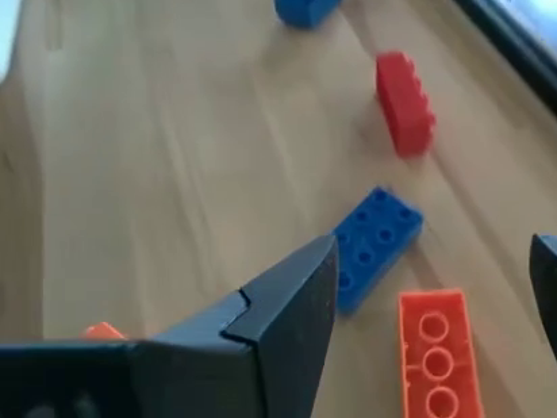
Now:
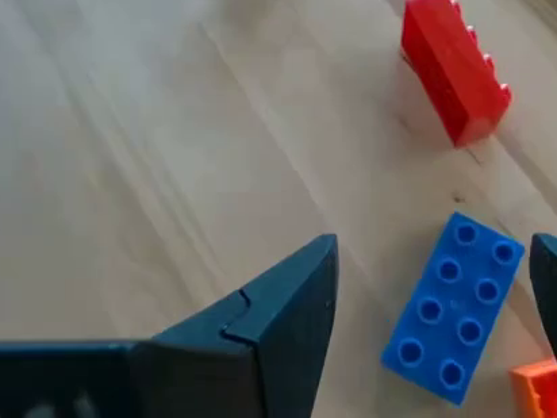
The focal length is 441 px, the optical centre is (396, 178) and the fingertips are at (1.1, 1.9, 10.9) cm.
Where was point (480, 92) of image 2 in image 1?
[414, 117]
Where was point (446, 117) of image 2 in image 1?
[393, 134]
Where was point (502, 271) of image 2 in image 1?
[400, 225]
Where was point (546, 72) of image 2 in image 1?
[480, 123]
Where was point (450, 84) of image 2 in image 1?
[393, 109]
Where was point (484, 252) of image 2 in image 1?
[390, 210]
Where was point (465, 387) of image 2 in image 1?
[355, 293]
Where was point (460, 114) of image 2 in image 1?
[396, 129]
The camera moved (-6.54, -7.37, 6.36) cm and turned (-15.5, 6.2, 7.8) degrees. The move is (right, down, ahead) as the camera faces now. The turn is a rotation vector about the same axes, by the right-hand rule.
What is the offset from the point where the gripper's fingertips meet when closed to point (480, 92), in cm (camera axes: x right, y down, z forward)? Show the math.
Match in image 1: (414, 117)
Lens distortion: small
Without the rotation = (414, 117) rotated by (15.5, -6.2, -7.8) degrees = (348, -11)
Parallax in x = 348 − 480 = -132 px
Pixels from centre = 348 − 396 = -48 px
Depth = (focal length × move right − pixels from centre × move ahead) / parallax = (441 × (-6.54) − (-48) × 6.36) / (-132) = (-2884.14 − (-305.28)) / (-132) = -2578.86 / (-132) = 19.5 cm
Right of the camera = (x − centre x) × depth / focal length = (480 − 396) × 19.5 / 441 = 3.7 cm
Down from the camera = (y − centre y) × depth / focal length = (92 − 178) × 19.5 / 441 = -3.8 cm
From the fingertips = (right, down, depth) − fingertips = (3.7, -3.8, 19.5) − (1.1, 1.9, 10.9) = (2.6, -5.7, 8.6) cm
If I closed now, would that point be between the fingertips? no
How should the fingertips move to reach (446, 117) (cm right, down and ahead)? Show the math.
Match in image 1: (393, 134)
Lens distortion: small
Without the rotation = (393, 134) rotated by (15.5, -6.2, -7.8) degrees = (328, 11)
Parallax in x = 328 − 446 = -118 px
Pixels from centre = 328 − 396 = -68 px
Depth = (focal length × move right − pixels from centre × move ahead) / parallax = (441 × (-6.54) − (-68) × 6.36) / (-118) = (-2884.14 − (-432.48)) / (-118) = -2451.66 / (-118) = 20.8 cm
Right of the camera = (x − centre x) × depth / focal length = (446 − 396) × 20.8 / 441 = 2.4 cm
Down from the camera = (y − centre y) × depth / focal length = (117 − 178) × 20.8 / 441 = -2.9 cm
From the fingertips = (right, down, depth) − fingertips = (2.4, -2.9, 20.8) − (1.1, 1.9, 10.9) = (1.3, -4.8, 9.9) cm
If I closed now, would that point be between the fingertips? no
